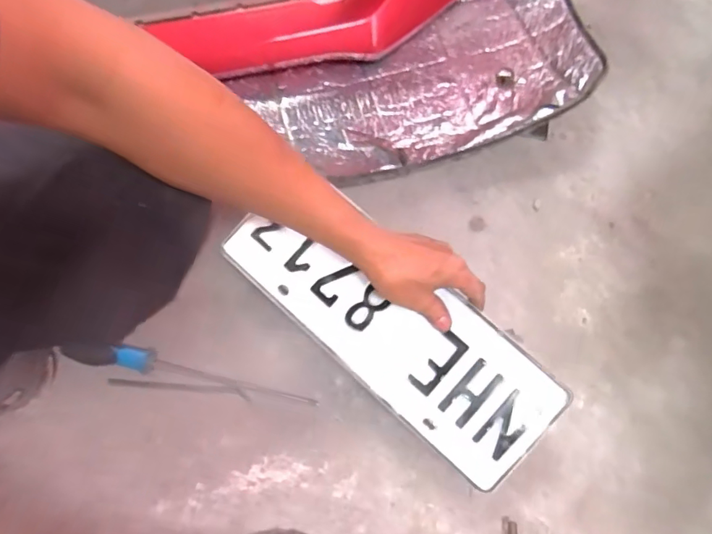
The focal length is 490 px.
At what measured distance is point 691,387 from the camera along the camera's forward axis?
0.57 meters

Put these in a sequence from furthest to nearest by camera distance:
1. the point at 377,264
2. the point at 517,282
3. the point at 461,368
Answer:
the point at 517,282, the point at 461,368, the point at 377,264

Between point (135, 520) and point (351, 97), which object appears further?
point (351, 97)

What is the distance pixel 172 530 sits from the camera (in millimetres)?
533

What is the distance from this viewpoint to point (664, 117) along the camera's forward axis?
2.283 feet

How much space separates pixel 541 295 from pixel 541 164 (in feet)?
0.62

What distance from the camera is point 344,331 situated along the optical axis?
1.715ft

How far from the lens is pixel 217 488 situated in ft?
1.78

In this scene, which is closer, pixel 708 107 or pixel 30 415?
pixel 30 415

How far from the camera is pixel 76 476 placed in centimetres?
55.3

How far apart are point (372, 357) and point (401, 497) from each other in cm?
16.7

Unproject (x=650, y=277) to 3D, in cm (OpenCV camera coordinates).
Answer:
(37.8, 1.3, 62.4)

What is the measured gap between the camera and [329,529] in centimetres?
52.9

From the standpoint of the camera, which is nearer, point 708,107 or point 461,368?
point 461,368

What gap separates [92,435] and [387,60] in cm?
62.0

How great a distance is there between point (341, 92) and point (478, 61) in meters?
0.21

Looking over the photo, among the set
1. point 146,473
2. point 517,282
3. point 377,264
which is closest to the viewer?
point 377,264

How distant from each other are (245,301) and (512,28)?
56.6 centimetres

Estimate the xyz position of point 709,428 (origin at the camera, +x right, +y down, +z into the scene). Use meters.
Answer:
(0.407, 0.186, 0.558)

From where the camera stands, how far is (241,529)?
1.725 feet

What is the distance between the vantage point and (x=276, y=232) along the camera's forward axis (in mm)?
546

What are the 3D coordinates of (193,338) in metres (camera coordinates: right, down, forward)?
(-0.199, 0.087, 0.593)

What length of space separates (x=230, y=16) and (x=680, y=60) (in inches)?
25.47
